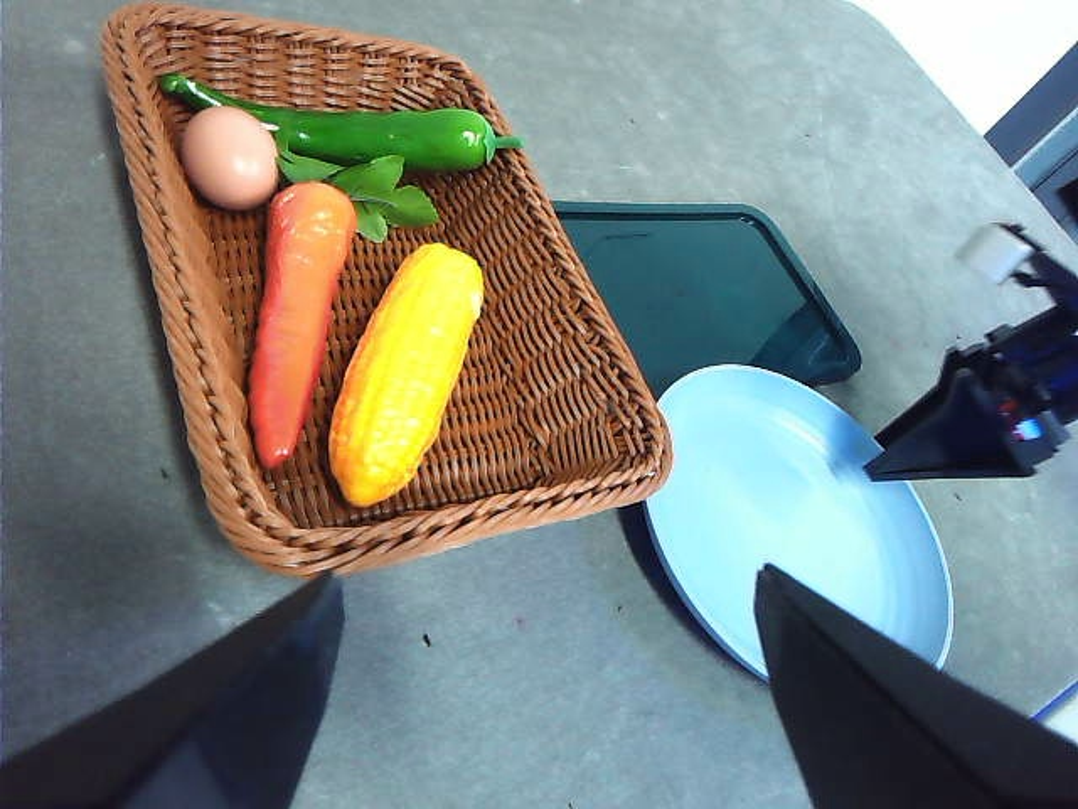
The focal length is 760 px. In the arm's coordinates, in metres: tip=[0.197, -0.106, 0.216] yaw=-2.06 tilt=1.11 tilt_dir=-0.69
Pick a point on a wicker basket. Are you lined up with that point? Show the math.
Wicker basket: pixel (443, 521)
Going straight down, the gripper lands: below the image
Offset right in the image ~ 0.009 m
Offset up in the image ~ 0.092 m
Image right, in the arm's axes = (cos(yaw), sin(yaw)) = (cos(-2.06), sin(-2.06)) = (-0.470, -0.883)
Image up, in the arm's axes = (-sin(yaw), cos(yaw)) = (0.883, -0.470)
Move = offset right * image right + offset up * image up = 0.009 * (-0.470, -0.883) + 0.092 * (0.883, -0.470) = (0.077, -0.051) m
Target = tip + move = (0.197, -0.106) + (0.077, -0.051) = (0.274, -0.157) m
Distance to move = sqrt(0.077**2 + (-0.051)**2) = 0.092 m
Lined up (within 0.02 m)? 0.092 >= 0.02, so no
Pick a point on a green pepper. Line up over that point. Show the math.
Green pepper: pixel (362, 135)
Going straight down, the gripper lands: below the image
Offset right in the image ~ -0.055 m
Offset up in the image ~ 0.312 m
Image right, in the arm's axes = (cos(yaw), sin(yaw)) = (cos(-2.06), sin(-2.06)) = (-0.470, -0.883)
Image up, in the arm's axes = (-sin(yaw), cos(yaw)) = (0.883, -0.470)
Move = offset right * image right + offset up * image up = -0.055 * (-0.470, -0.883) + 0.312 * (0.883, -0.470) = (0.301, -0.098) m
Target = tip + move = (0.197, -0.106) + (0.301, -0.098) = (0.498, -0.204) m
Distance to move = sqrt(0.301**2 + (-0.098)**2) = 0.317 m
Lined up before moving (within 0.02 m)? 0.317 >= 0.02, so no
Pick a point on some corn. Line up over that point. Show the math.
Corn: pixel (405, 373)
Going straight down, the gripper lands: below the image
Offset right in the image ~ -0.013 m
Offset up in the image ~ 0.162 m
Image right, in the arm's axes = (cos(yaw), sin(yaw)) = (cos(-2.06), sin(-2.06)) = (-0.470, -0.883)
Image up, in the arm's axes = (-sin(yaw), cos(yaw)) = (0.883, -0.470)
Move = offset right * image right + offset up * image up = -0.013 * (-0.470, -0.883) + 0.162 * (0.883, -0.470) = (0.149, -0.065) m
Target = tip + move = (0.197, -0.106) + (0.149, -0.065) = (0.346, -0.171) m
Distance to move = sqrt(0.149**2 + (-0.065)**2) = 0.163 m
Lined up before moving (within 0.02 m)? 0.163 >= 0.02, so no
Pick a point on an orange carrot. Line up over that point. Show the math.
Orange carrot: pixel (302, 312)
Going straight down, the gripper lands: below the image
Offset right in the image ~ -0.059 m
Offset up in the image ~ 0.190 m
Image right, in the arm's axes = (cos(yaw), sin(yaw)) = (cos(-2.06), sin(-2.06)) = (-0.470, -0.883)
Image up, in the arm's axes = (-sin(yaw), cos(yaw)) = (0.883, -0.470)
Move = offset right * image right + offset up * image up = -0.059 * (-0.470, -0.883) + 0.190 * (0.883, -0.470) = (0.196, -0.037) m
Target = tip + move = (0.197, -0.106) + (0.196, -0.037) = (0.393, -0.143) m
Distance to move = sqrt(0.196**2 + (-0.037)**2) = 0.199 m
Lined up before moving (within 0.02 m)? 0.199 >= 0.02, so no
